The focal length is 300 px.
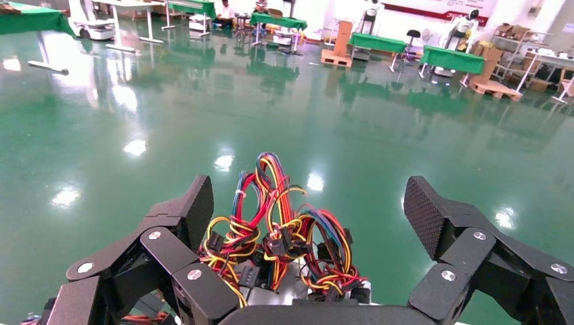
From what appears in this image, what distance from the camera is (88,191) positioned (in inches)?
64.32

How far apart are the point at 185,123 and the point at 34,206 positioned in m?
1.131

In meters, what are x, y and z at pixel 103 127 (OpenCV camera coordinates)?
(-1.358, -0.285, 2.159)

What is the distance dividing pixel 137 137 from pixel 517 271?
2340 millimetres

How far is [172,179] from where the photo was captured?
181.0cm

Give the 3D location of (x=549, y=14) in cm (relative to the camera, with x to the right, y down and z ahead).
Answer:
(378.6, -219.6, 424.9)

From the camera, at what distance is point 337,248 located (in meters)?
0.314

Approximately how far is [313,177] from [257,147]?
0.502 metres

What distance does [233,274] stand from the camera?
1.043ft

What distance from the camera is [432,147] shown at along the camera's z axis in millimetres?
2614

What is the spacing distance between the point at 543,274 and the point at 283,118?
102.74 inches

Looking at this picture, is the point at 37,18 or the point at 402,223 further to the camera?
the point at 37,18

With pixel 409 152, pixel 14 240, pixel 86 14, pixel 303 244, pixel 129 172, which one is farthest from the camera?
pixel 86 14

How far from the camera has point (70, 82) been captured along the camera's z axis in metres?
2.643

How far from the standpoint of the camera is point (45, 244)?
4.381 feet

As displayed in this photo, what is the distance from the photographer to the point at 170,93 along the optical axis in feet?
9.054

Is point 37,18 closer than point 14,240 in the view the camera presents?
No
